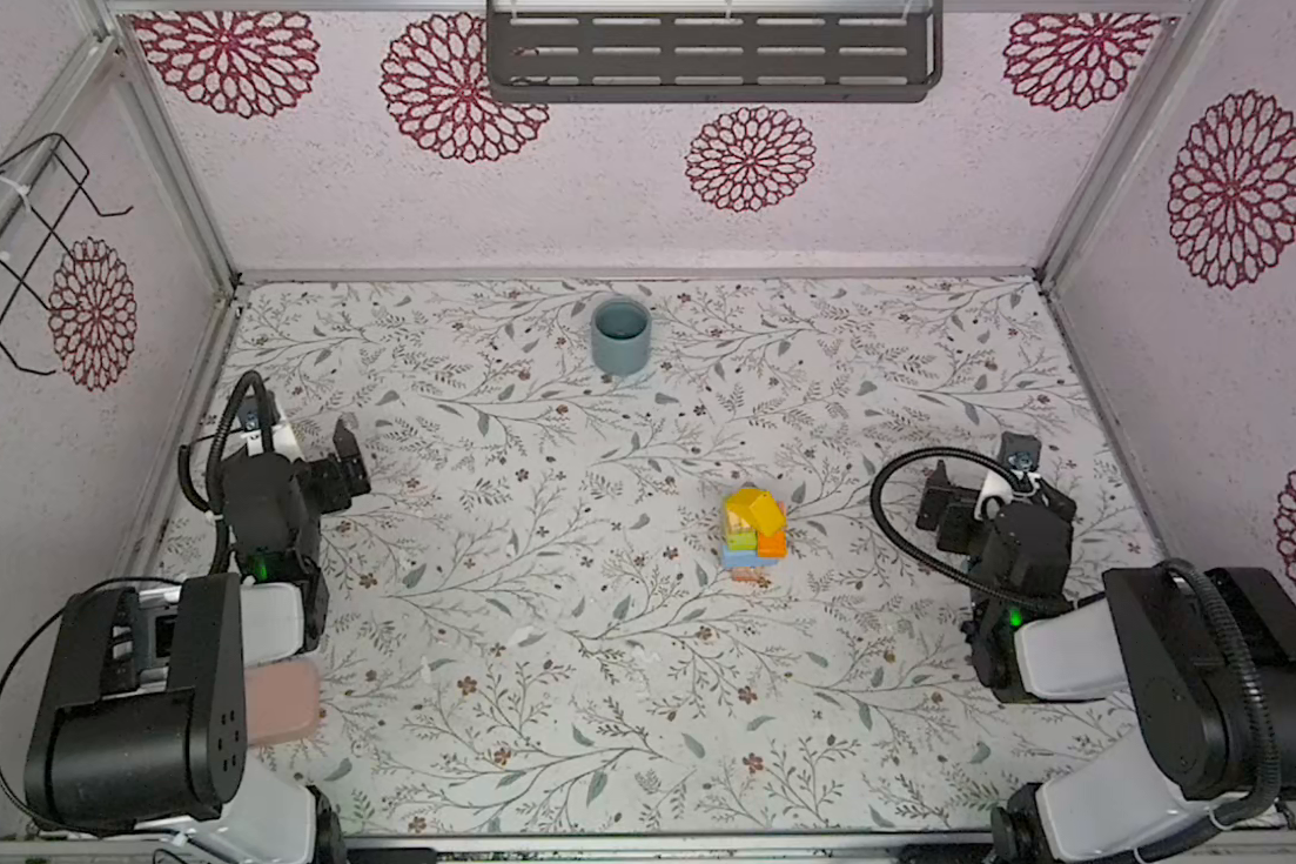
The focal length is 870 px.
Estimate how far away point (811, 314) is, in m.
1.199
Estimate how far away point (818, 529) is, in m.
0.988
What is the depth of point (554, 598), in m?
0.934
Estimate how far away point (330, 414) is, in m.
1.095
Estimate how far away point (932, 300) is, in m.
1.219
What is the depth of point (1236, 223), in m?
0.938
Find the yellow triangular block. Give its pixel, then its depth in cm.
(757, 510), 88.3 cm
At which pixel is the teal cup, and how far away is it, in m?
(620, 330), 1.116 m
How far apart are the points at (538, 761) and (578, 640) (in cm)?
12.3
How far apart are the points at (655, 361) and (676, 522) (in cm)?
23.7
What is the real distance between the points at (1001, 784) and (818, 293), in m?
0.641
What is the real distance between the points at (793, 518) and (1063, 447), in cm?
35.9
